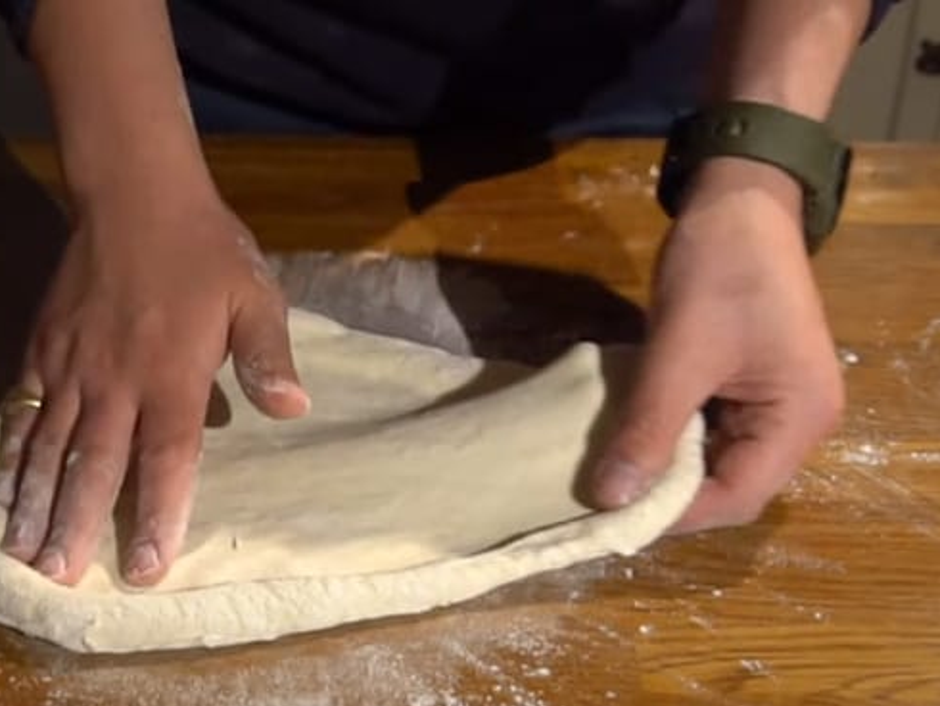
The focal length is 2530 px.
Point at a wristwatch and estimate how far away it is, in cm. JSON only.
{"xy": [762, 146], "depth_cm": 103.1}
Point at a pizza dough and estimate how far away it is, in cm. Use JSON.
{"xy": [342, 501], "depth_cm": 98.9}
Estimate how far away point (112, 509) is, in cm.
98.2
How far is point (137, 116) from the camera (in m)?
1.043
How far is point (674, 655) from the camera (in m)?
0.955
